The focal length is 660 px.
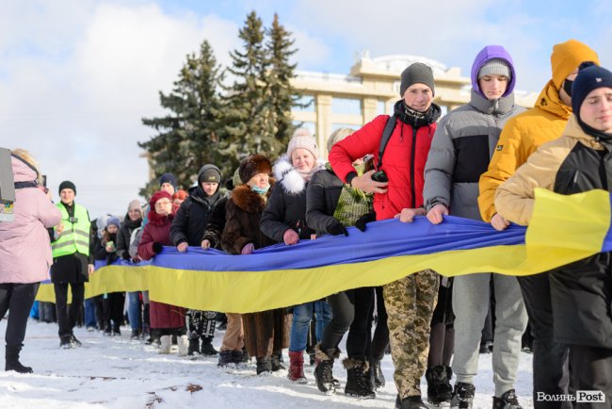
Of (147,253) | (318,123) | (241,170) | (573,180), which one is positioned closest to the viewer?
(573,180)

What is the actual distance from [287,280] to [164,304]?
2.86 meters

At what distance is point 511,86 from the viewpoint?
172 inches

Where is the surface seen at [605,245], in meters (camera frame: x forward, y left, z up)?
(3.03, -1.38, -0.19)

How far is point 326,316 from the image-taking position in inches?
249

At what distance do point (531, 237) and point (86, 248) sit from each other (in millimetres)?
7760

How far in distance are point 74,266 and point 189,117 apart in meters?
30.1

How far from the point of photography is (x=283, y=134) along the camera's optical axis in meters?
38.4

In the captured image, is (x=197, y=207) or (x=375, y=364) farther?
(x=197, y=207)

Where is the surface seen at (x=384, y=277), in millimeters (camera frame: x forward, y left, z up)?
(4559, -544, -505)

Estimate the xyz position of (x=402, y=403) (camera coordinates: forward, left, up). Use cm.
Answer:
(429, -63, -130)

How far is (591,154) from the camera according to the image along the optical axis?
3045 millimetres

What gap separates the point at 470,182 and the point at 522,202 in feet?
3.48

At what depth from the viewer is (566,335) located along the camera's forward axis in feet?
9.79

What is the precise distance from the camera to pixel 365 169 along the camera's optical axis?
5.22 metres

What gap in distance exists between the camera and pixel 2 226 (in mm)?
6391

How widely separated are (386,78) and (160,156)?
1080 inches

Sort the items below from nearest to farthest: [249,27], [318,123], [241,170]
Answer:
[241,170] → [249,27] → [318,123]

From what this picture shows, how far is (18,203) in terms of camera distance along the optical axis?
6531 millimetres

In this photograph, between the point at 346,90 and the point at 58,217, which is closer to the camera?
the point at 58,217

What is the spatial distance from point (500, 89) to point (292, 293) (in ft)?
8.22

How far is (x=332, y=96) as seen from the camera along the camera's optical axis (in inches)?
2265

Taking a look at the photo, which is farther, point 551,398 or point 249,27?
point 249,27
